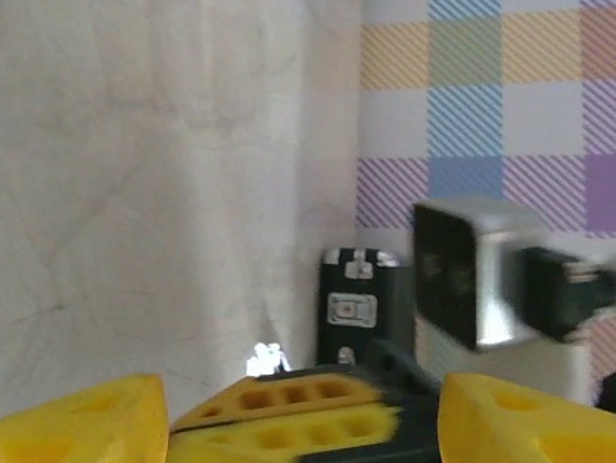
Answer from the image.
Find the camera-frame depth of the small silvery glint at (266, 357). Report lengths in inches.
Its depth is about 15.5 in.
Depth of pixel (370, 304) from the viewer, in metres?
Its depth is about 0.491 m.
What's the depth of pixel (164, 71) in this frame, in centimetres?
About 25.9 cm from the camera.
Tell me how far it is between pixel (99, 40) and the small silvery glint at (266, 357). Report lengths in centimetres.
Just about 24.5 cm.
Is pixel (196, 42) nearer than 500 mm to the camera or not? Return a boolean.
true
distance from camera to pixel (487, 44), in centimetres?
69.2 cm.
